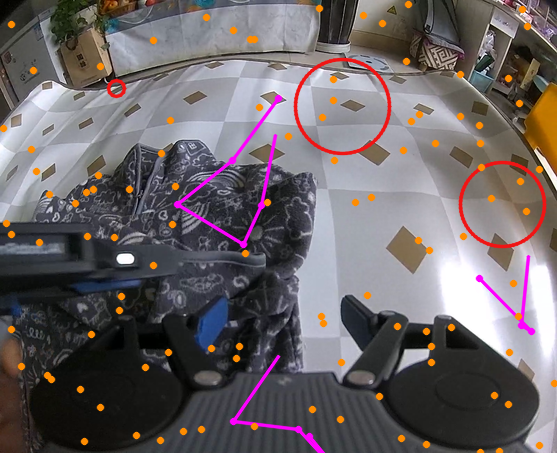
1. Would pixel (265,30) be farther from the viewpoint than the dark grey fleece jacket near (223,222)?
yes
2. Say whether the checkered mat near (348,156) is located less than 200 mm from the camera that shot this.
no
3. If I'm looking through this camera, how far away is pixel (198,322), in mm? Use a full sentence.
As far as I can tell, pixel (198,322) is 90 mm from the camera.
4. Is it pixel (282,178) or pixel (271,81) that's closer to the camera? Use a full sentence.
Between pixel (282,178) and pixel (271,81), the one that comes first in depth is pixel (282,178).
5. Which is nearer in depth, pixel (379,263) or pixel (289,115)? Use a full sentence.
Comparing how far pixel (379,263) and pixel (289,115) are from the camera, the nearer is pixel (379,263).
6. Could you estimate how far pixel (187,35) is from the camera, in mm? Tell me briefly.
The distance from the camera to pixel (187,35) is 1015 mm.
